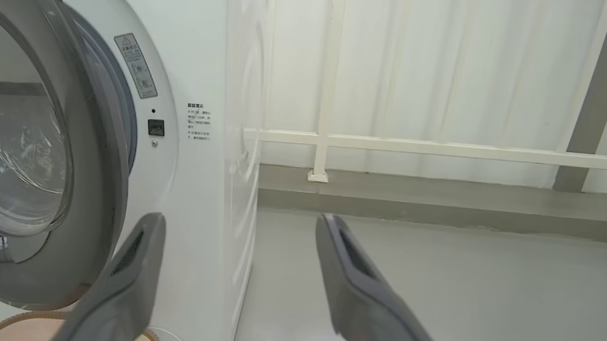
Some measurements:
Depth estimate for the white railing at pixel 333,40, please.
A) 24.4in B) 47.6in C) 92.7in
B) 47.6in
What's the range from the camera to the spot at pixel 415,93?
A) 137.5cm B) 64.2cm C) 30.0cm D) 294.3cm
A) 137.5cm
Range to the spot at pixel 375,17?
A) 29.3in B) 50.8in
B) 50.8in
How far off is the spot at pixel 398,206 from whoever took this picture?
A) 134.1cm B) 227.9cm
A) 134.1cm
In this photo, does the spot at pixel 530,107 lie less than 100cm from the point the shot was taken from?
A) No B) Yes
A) No
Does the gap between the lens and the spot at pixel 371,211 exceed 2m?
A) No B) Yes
A) No
